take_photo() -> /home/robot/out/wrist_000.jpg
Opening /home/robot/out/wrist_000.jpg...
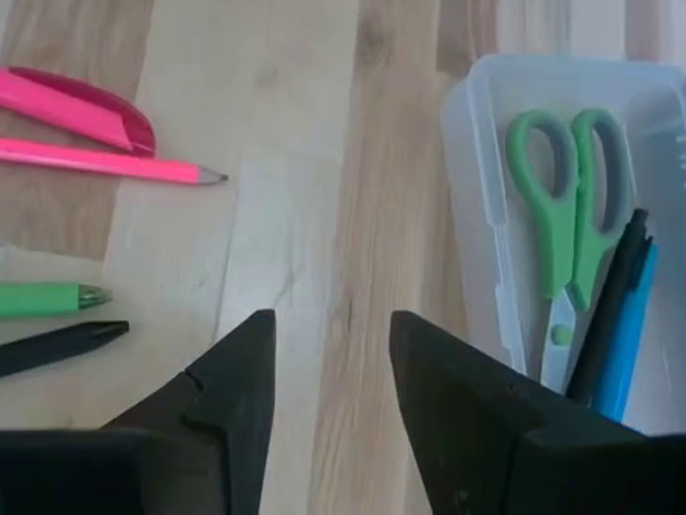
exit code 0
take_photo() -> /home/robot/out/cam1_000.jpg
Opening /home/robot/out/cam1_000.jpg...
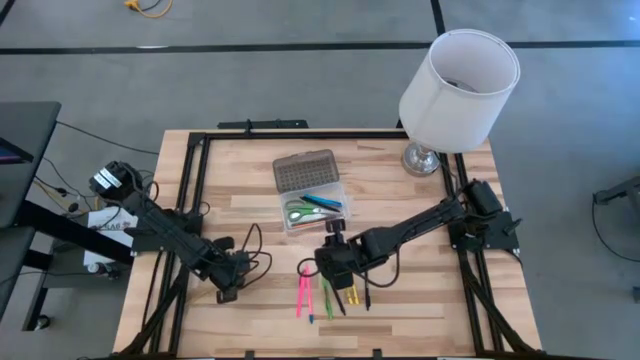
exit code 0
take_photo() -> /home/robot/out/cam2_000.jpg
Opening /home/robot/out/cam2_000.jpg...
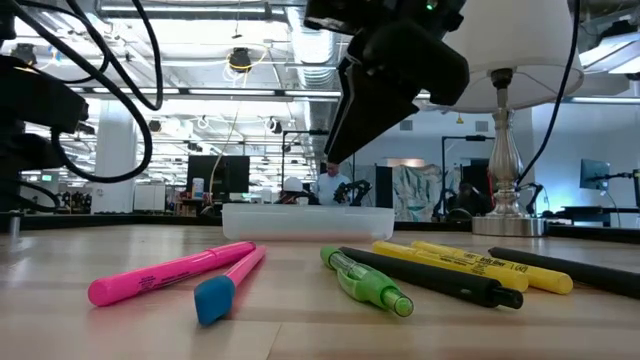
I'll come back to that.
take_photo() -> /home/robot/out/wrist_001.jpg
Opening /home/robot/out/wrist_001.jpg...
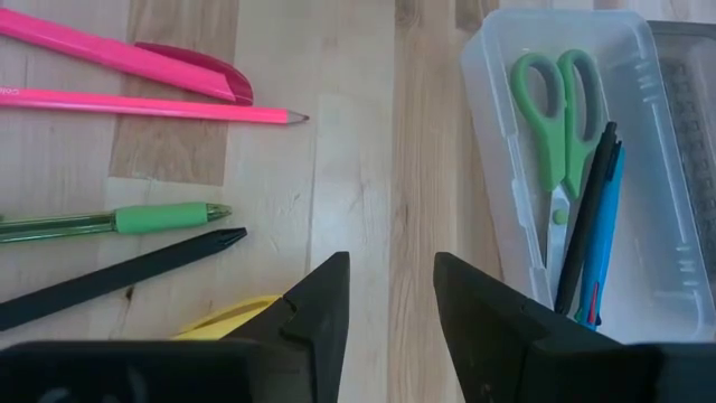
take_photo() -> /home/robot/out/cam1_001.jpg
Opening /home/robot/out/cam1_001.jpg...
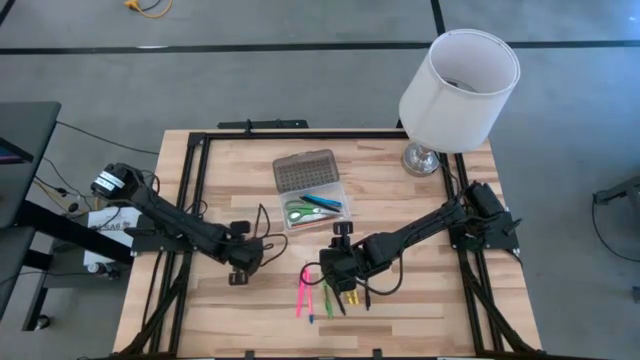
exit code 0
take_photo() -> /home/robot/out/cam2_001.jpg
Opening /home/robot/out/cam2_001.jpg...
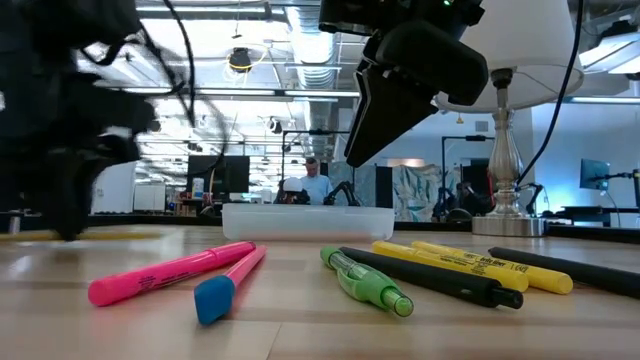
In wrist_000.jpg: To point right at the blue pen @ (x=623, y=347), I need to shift 14.7 cm right and 7.0 cm down.
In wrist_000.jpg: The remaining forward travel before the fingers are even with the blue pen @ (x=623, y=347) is 10.4 cm.
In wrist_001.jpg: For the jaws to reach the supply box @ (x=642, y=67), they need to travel 17.7 cm right, 5.7 cm up and 16.1 cm forward.
